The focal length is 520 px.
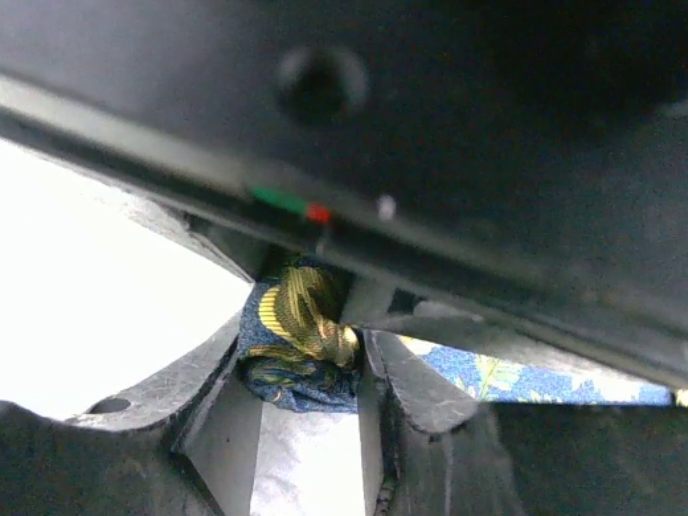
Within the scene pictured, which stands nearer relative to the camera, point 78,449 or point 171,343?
point 78,449

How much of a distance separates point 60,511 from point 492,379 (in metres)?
0.162

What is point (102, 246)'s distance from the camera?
0.480ft

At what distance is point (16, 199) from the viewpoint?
14.1 cm

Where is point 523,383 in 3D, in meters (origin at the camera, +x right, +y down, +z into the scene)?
(0.061, 0.042, 0.178)

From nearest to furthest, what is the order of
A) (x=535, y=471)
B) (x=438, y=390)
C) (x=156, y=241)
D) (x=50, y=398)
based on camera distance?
1. (x=535, y=471)
2. (x=438, y=390)
3. (x=50, y=398)
4. (x=156, y=241)

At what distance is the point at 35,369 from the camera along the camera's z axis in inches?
5.15

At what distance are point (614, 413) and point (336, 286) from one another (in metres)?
0.067

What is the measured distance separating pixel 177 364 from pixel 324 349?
0.089 ft

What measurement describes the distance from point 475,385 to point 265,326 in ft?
0.331

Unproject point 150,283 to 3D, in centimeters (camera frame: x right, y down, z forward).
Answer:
(-5.6, 0.7, 14.9)

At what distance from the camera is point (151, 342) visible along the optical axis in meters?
0.144

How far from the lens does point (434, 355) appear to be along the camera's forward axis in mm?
171

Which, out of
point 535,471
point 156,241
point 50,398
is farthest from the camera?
point 156,241

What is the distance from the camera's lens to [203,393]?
0.271ft

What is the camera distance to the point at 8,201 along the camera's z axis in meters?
0.140

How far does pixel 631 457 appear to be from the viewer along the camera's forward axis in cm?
3.3

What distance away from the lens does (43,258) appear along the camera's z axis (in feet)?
0.456

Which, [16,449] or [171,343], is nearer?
[16,449]

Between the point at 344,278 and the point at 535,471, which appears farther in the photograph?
the point at 344,278

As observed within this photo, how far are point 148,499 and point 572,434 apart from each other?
0.028 m

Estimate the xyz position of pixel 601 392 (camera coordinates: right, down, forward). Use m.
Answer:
(0.092, 0.048, 0.188)

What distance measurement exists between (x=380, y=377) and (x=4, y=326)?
103mm
